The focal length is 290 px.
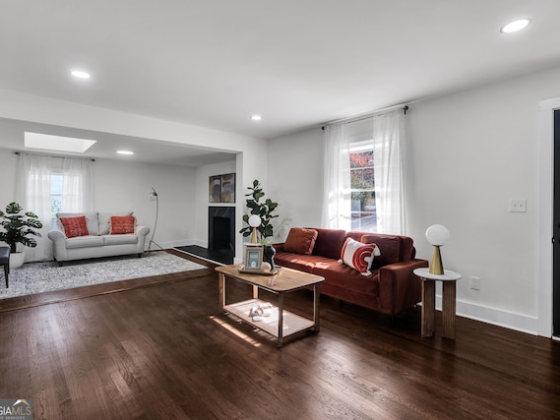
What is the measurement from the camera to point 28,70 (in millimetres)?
2694

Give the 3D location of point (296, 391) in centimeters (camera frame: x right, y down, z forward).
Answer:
(11, 115, 186)

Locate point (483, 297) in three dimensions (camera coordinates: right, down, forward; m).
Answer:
(2.09, 0.90, 2.98)

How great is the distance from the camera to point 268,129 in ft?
15.7

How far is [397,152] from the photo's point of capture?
3535 mm

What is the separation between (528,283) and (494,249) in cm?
39

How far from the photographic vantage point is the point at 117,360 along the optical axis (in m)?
2.23

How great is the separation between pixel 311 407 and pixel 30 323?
9.54 feet

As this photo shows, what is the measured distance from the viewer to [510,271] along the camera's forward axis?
111 inches

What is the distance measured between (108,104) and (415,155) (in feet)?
12.3

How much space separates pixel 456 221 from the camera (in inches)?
124

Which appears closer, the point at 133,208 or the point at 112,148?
the point at 112,148

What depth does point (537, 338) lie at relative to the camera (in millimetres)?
2558

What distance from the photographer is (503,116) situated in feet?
9.32

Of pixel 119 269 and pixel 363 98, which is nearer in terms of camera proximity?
pixel 363 98

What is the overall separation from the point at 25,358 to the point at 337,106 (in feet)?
12.7

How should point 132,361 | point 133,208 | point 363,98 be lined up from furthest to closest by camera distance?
point 133,208 → point 363,98 → point 132,361

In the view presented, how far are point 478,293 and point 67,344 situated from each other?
3876 millimetres

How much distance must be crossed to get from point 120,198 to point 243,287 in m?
4.75

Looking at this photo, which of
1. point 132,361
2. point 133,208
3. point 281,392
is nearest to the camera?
point 281,392

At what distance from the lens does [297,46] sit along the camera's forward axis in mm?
2285

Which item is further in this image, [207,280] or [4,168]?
[4,168]

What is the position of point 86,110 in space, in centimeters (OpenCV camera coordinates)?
(-236, -121, 361)
